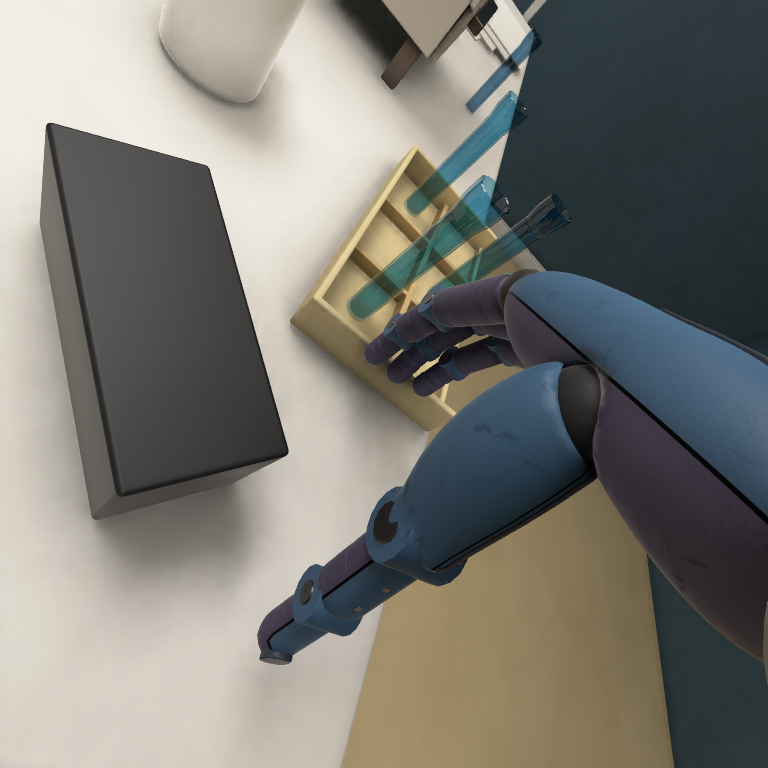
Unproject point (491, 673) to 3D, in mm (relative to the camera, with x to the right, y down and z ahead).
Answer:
(323, 869, 1216)

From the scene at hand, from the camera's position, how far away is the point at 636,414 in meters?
0.069

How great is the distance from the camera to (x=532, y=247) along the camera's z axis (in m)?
2.455

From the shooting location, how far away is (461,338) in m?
0.206

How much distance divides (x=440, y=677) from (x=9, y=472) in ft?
4.134

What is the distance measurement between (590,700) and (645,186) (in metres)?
2.304

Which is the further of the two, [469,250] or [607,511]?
[607,511]

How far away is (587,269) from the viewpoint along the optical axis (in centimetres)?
245.8

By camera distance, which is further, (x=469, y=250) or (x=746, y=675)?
(x=746, y=675)

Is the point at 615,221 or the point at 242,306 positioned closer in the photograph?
the point at 242,306

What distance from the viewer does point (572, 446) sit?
0.080 m

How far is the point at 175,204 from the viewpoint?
15.6 centimetres

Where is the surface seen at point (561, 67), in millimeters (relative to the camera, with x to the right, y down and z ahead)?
(798, -1423, 1820)

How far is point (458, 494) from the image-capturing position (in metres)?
0.090

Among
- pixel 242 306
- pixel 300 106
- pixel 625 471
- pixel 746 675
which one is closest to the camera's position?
pixel 625 471

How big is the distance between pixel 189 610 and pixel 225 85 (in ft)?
0.991

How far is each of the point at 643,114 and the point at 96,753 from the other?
2543 mm

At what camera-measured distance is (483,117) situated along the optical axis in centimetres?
62.8

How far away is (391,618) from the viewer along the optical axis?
107.0cm

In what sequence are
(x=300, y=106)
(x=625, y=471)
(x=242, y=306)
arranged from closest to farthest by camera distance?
1. (x=625, y=471)
2. (x=242, y=306)
3. (x=300, y=106)

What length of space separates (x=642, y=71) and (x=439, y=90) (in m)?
1.862

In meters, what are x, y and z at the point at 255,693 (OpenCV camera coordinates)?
(-0.051, 0.124, 0.162)

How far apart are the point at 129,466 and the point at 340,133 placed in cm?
33.9
